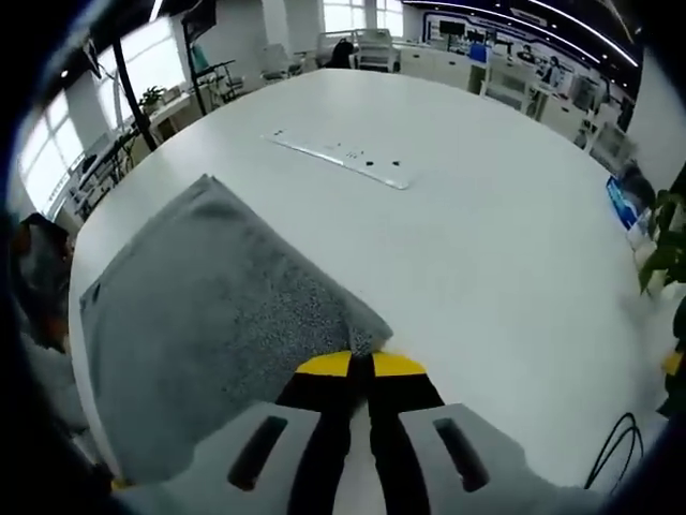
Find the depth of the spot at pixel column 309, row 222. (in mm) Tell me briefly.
It's 221 mm away.

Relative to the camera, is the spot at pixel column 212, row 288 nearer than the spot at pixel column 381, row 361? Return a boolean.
false

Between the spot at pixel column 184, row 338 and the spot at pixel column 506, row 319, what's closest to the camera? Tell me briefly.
The spot at pixel column 184, row 338 is in front.

